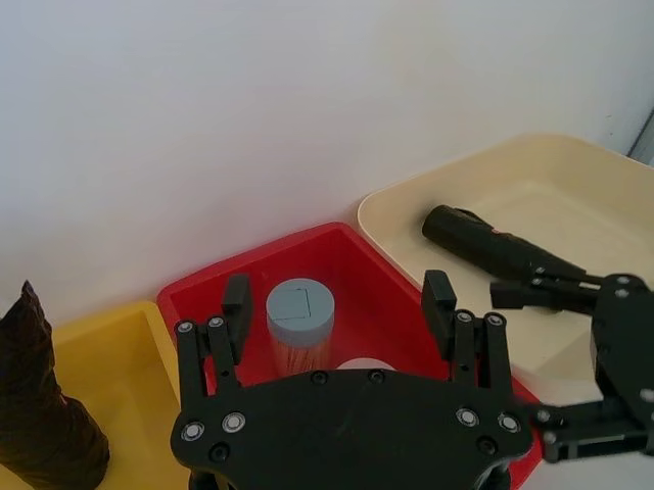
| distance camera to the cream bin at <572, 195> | 54cm |
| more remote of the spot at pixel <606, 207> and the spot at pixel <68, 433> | The spot at pixel <606, 207> |
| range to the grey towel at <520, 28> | Not found |
